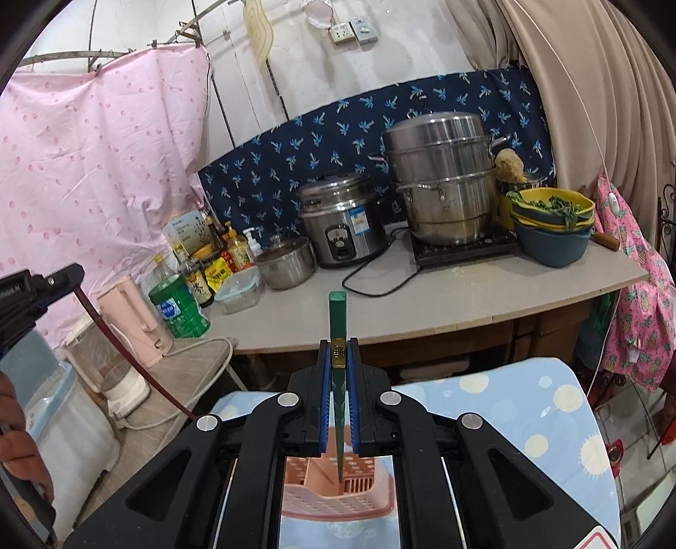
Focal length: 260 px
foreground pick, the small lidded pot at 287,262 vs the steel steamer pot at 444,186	The steel steamer pot.
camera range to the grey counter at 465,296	0.500 m.
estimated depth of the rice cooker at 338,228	0.723 m.
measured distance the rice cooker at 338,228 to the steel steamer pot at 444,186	0.315 m.
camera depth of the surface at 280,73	0.822 m.
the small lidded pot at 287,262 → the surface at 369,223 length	0.262 m.
